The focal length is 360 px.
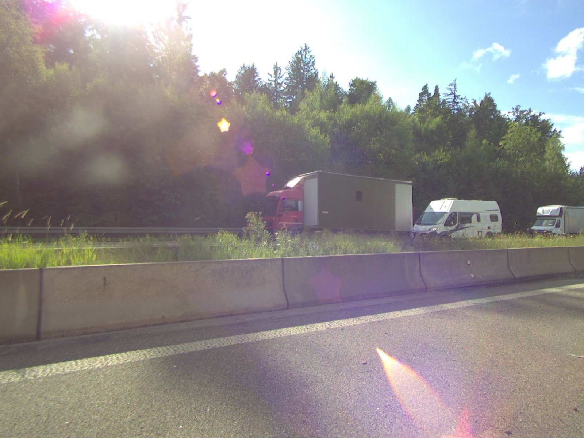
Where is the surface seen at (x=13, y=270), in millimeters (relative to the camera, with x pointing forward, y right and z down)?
(4582, -3483, 617)

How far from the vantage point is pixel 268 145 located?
29762 millimetres

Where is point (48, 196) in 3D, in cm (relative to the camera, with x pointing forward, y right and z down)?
(2329, -1551, -139)

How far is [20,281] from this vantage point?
15.0 ft

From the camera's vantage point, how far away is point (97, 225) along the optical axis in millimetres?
20917

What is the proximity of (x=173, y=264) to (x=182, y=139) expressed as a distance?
23.2 m

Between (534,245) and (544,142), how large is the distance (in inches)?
2181

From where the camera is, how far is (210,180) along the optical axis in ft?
92.6

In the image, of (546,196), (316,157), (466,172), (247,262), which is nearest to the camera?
(247,262)

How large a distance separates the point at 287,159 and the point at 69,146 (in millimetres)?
15288

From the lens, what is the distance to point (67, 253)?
568 centimetres

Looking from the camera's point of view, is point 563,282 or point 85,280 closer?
point 85,280

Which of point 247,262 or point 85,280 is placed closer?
point 85,280

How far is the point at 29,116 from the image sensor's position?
21062 mm

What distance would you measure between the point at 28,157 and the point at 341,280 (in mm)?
22187

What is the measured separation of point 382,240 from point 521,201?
50555 mm

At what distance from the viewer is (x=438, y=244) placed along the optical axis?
984 cm

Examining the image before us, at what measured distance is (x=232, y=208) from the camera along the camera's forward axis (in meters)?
28.5

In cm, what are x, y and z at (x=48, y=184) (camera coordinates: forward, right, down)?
(2300, -1530, -206)

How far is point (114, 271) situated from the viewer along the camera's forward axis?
5.07 metres

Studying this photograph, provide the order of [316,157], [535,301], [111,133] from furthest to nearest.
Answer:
1. [316,157]
2. [111,133]
3. [535,301]

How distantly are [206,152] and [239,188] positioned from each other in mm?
3672

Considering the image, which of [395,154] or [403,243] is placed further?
[395,154]
